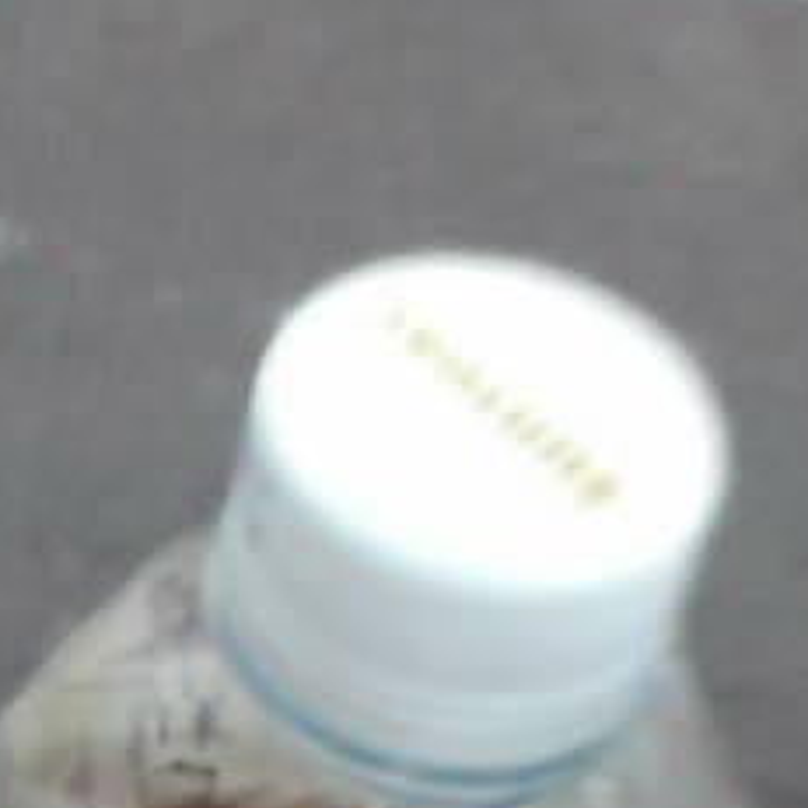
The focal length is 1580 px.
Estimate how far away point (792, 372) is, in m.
0.466
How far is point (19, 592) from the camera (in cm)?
35.8
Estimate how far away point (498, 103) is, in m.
0.557
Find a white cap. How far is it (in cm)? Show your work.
Position in the image: (484, 452)
Opposite edges: (246, 441), (687, 588)
Span in the image = √((687 - 246)² + (588 - 441)²) = 465 px
Physical span ≈ 2.9 cm
Depth = focal length × physical span / span in the image = 1580 × 2.9 / 465 = 9.9 cm
